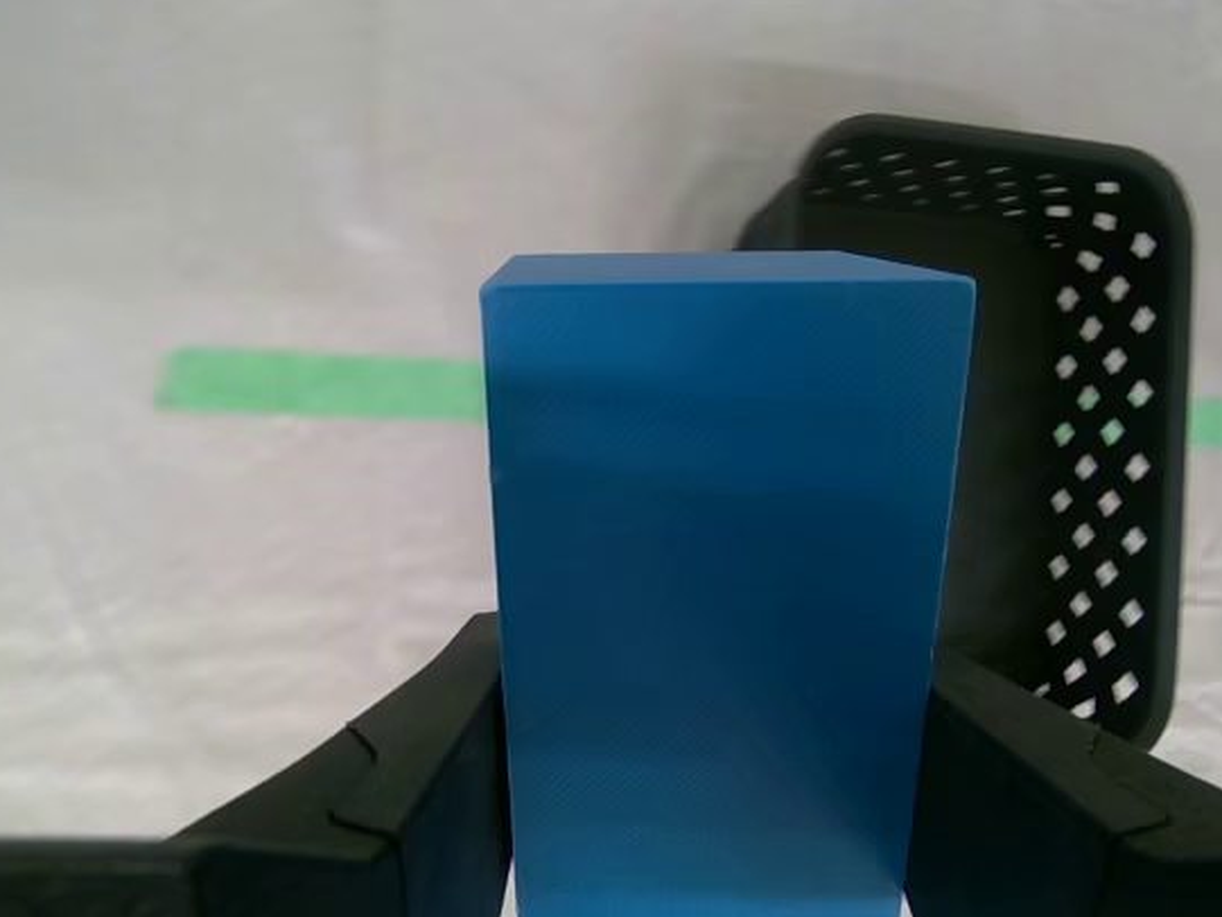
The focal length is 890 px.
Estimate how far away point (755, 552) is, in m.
0.079
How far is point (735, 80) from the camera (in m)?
0.294
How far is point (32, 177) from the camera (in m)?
0.248
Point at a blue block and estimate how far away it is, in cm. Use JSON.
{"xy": [726, 432], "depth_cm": 7.5}
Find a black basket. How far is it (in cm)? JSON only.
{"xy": [1067, 229], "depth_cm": 30.7}
